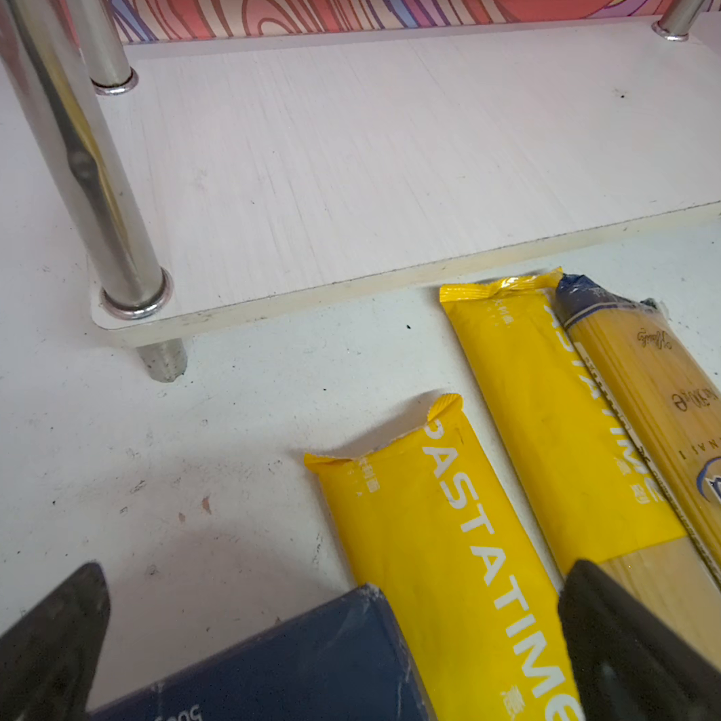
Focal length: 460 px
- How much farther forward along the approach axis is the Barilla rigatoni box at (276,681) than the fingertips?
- The approach depth from the fingertips to the Barilla rigatoni box at (276,681) is about 1.5 centimetres.
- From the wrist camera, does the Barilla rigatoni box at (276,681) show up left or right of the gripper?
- To bring the tool in line with the Barilla rigatoni box at (276,681), nudge it left.
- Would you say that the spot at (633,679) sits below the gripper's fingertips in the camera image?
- Yes.
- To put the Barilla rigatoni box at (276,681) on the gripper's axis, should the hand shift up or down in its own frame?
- For pointing at the Barilla rigatoni box at (276,681), the required vertical shift in the tool frame is down.
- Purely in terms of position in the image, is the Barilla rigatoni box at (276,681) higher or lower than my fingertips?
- The Barilla rigatoni box at (276,681) is lower in the image.
